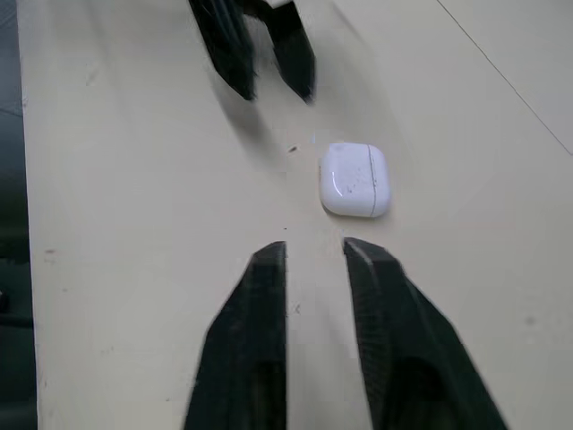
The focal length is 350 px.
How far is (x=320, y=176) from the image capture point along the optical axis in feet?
0.753

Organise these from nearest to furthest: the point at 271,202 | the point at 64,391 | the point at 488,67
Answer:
the point at 64,391 < the point at 271,202 < the point at 488,67

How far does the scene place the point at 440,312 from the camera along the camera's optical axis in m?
0.069

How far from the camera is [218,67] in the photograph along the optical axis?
0.690 feet

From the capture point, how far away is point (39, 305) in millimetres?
178

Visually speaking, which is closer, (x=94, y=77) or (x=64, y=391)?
(x=64, y=391)

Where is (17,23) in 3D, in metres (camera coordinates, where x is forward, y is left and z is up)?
(0.274, 0.213, 0.154)

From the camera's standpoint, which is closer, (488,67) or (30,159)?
(30,159)

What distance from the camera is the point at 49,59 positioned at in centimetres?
25.8

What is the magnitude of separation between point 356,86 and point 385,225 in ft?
0.425

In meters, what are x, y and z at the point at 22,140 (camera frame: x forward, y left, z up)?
(0.232, 0.177, 0.052)

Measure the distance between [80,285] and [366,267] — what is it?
167mm

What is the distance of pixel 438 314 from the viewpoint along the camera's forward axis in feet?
0.224

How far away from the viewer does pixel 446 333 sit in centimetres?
6.5

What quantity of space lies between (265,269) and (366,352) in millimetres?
28

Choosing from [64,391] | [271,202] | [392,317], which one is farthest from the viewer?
[271,202]

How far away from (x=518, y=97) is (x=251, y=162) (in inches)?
10.46

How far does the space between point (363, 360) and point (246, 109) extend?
215 mm

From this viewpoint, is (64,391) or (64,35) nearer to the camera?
(64,391)

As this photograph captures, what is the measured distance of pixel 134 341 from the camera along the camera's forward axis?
172 mm

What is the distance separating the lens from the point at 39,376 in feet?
0.531

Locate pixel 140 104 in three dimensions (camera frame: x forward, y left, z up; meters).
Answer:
(0.246, 0.103, 0.080)

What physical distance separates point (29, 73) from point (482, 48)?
40.5 centimetres
